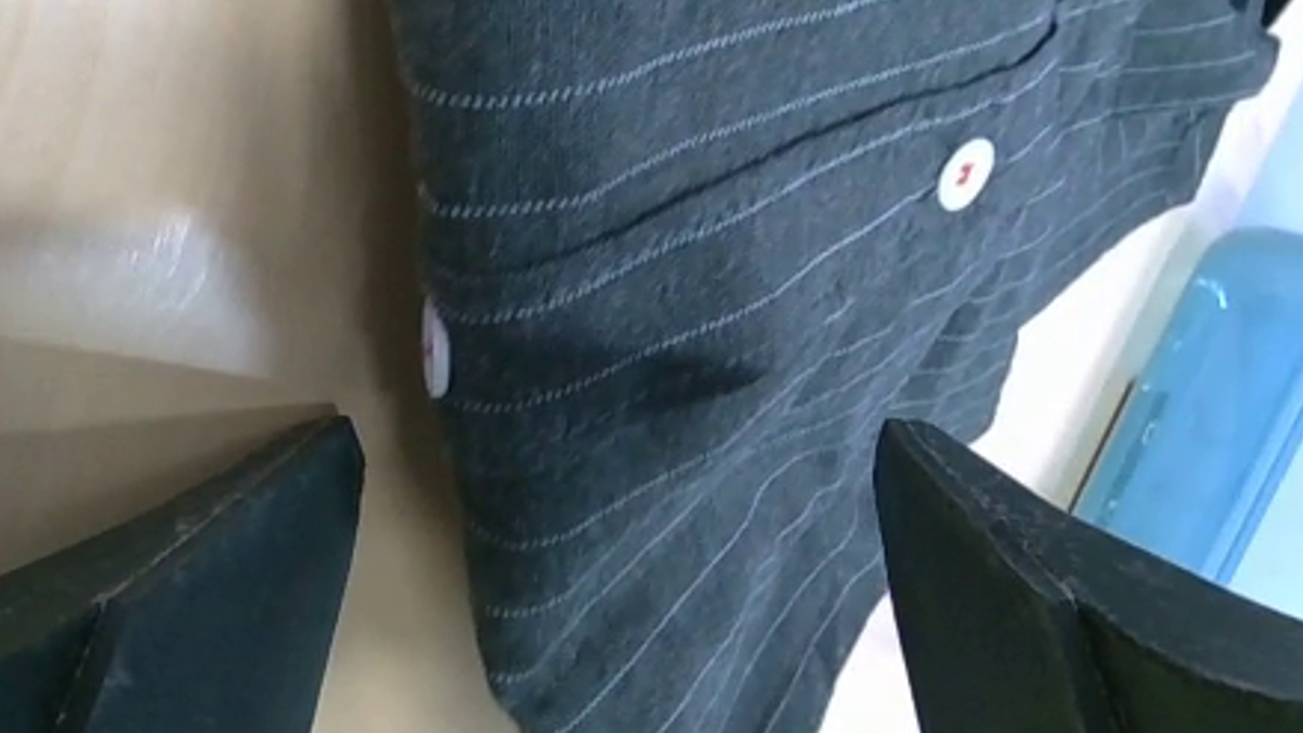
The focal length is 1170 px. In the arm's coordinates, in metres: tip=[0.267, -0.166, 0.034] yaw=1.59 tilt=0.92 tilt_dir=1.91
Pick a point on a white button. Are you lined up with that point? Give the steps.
White button: pixel (434, 348)
Spot straight below the gripper: (612, 439)
Error right in the picture ≈ -0.021 m
Error up in the picture ≈ 0.024 m
Picture right, in the arm's axes = (cos(yaw), sin(yaw)) = (cos(1.59), sin(1.59)) = (-0.019, 1.000)
Picture up, in the arm's axes = (-sin(yaw), cos(yaw)) = (-1.000, -0.019)
Move = error right × picture right + error up × picture up = -0.021 × (-0.019, 1.000) + 0.024 × (-1.000, -0.019) = (-0.024, -0.021) m
New position = tip + move = (0.267, -0.166) + (-0.024, -0.021) = (0.243, -0.187) m
Length of the move = √((-0.024)² + (-0.021)²) = 0.032 m
Lined up (within 0.02 m)? 0.032 ≥ 0.02, so no
